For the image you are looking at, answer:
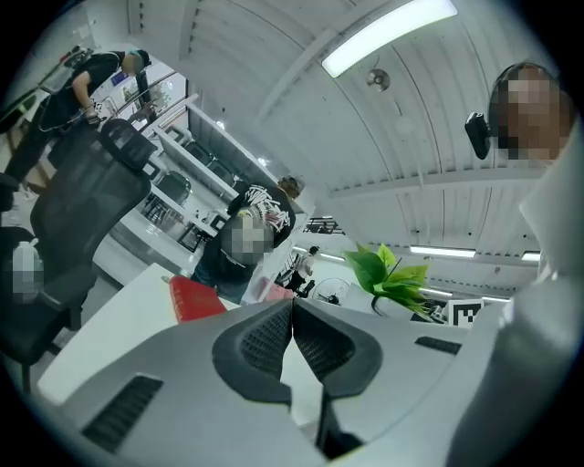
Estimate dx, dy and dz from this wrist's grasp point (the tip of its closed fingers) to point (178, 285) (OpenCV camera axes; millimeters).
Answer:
(-390, 127, 252)

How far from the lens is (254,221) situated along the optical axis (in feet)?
3.222

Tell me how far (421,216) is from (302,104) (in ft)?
9.313

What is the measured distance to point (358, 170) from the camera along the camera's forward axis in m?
2.123

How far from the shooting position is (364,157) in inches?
72.70

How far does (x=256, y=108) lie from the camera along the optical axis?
1.850 m

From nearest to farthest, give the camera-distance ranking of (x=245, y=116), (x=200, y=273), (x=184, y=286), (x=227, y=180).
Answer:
(x=184, y=286), (x=200, y=273), (x=227, y=180), (x=245, y=116)

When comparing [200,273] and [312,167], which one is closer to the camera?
[200,273]

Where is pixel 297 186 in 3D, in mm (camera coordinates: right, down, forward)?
(32, -386, 1160)

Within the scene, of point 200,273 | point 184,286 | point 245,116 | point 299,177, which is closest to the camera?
point 184,286

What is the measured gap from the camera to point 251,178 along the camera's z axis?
71.01 inches

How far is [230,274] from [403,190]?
8.083 ft

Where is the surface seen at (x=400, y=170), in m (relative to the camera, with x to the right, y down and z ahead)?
(1.605, -0.917, 1.665)

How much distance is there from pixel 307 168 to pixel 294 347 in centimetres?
277.2

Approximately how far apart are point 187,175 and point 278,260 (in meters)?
1.716

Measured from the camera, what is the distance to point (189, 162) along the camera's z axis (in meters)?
1.120

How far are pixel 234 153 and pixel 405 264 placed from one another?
5.397 metres

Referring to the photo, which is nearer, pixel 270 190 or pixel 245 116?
pixel 270 190

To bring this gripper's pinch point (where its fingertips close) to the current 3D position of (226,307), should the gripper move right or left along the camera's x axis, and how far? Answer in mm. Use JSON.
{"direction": "left", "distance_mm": 321}

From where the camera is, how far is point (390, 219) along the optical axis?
2.672m

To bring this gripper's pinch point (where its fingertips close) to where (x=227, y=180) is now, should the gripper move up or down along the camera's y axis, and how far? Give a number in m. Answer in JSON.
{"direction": "up", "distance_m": 0.615}

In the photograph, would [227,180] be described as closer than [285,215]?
No

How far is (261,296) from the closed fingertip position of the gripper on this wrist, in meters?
1.649

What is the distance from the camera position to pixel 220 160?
51.68 inches

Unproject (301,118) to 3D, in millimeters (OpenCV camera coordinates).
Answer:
(127, -1732, 1759)

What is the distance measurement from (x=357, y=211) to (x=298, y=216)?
5.683ft

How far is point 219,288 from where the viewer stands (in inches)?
36.54
